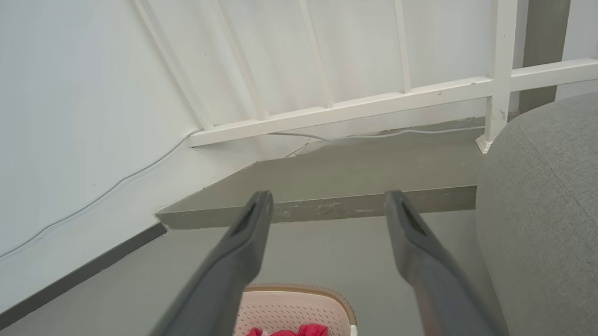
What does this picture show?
It shows a gripper's view of an indoor corner with a white railing, a grey ledge, a rounded grey upholstered object and a pale pink basket with bright pinkish-red contents.
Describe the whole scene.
A white railing runs in front of a pale wall, above a raised grey ledge, with a thin white cable trailing along the wall. A rounded grey fabric-covered object stands on the right, and a light pink basket holding something bright pinkish-red sits at the bottom. Two grey gripper fingers reach in from the lower edge.
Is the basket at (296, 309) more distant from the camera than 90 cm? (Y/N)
N
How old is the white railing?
The photo can't show how old the railing is.
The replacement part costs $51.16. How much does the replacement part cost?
$51.16
